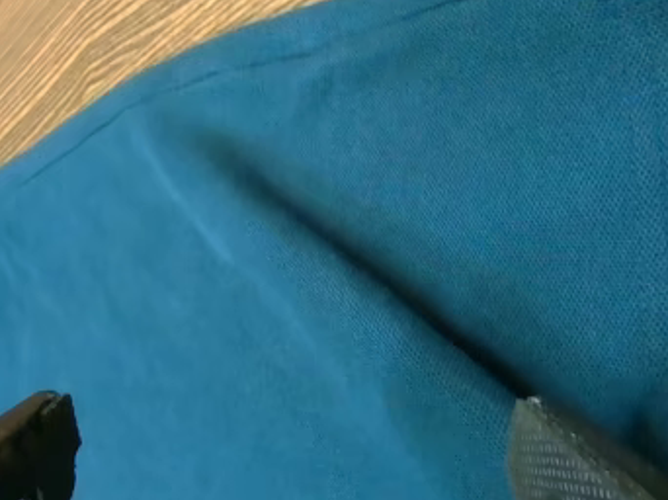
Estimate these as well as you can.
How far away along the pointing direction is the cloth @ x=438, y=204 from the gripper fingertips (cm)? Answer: 8.3 centimetres along the approach axis.
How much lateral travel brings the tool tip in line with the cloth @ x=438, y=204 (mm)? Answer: It's 39 millimetres to the right.
